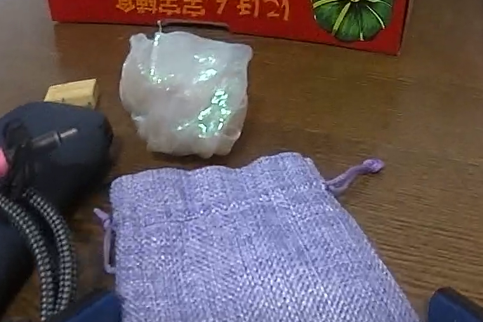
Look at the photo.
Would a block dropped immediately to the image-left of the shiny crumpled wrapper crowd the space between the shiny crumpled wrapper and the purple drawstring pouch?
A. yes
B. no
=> B
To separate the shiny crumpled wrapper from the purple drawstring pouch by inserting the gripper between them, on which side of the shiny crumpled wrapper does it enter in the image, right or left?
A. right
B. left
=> A
